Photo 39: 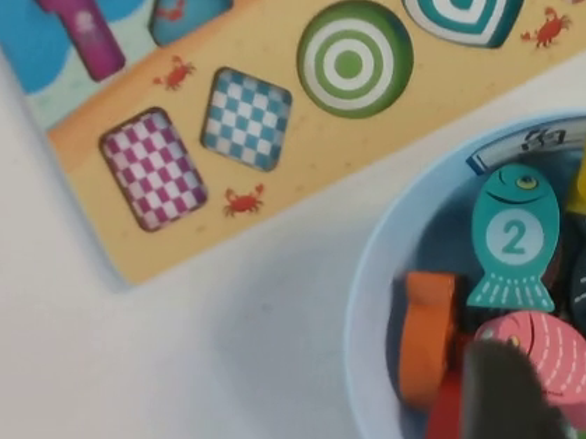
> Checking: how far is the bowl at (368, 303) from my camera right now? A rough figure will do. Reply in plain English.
From where the picture was taken, the bowl at (368, 303) is about 22 cm away.
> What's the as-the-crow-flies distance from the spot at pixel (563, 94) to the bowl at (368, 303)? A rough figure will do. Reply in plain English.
As the crow flies, the spot at pixel (563, 94) to the bowl at (368, 303) is 9 cm.
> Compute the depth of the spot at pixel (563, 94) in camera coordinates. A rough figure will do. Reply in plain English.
The image puts the spot at pixel (563, 94) at a depth of 25 cm.
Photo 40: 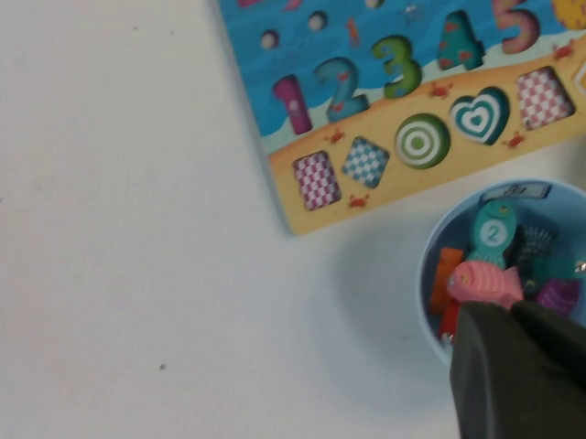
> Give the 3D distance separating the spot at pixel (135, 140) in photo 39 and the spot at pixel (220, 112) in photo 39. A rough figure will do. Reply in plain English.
The spot at pixel (135, 140) in photo 39 and the spot at pixel (220, 112) in photo 39 are 3 cm apart.
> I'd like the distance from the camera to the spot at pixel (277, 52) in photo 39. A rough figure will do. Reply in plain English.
The spot at pixel (277, 52) in photo 39 has a depth from the camera of 27 cm.
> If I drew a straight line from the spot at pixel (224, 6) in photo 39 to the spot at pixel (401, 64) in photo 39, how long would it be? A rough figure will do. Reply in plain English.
The Euclidean distance from the spot at pixel (224, 6) in photo 39 to the spot at pixel (401, 64) in photo 39 measures 6 cm.
